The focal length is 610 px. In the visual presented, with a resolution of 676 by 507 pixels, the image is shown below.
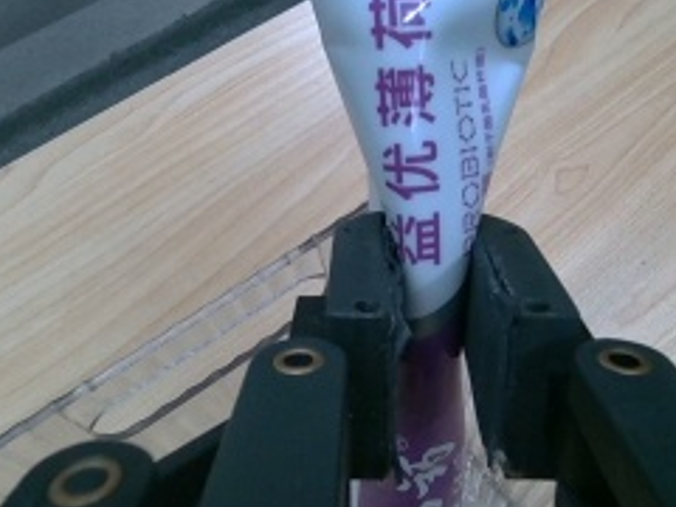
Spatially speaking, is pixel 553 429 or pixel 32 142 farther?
pixel 32 142

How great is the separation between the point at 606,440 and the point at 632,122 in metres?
0.25

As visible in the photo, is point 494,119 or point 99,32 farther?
point 99,32

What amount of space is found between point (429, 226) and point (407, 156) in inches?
0.43

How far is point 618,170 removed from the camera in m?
0.26

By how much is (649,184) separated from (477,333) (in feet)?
0.66

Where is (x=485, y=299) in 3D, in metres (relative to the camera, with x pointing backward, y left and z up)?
(-0.086, -0.021, -0.007)

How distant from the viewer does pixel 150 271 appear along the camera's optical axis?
25.9 centimetres

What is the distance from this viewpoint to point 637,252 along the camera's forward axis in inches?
9.34

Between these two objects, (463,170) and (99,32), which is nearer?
(463,170)

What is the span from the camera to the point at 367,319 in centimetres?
7.7

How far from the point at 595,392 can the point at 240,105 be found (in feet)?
0.87

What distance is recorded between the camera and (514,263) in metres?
0.09

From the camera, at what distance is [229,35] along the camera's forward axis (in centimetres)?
124.1

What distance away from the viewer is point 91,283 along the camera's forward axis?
259 millimetres

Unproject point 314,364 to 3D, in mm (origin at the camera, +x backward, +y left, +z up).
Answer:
(-72, 3, -13)

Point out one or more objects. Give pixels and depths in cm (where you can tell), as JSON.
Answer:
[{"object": "toothpaste tube", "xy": [437, 91], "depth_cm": 7.7}, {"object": "clear plastic cup", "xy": [119, 387]}]

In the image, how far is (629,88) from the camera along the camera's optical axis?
11.10 inches
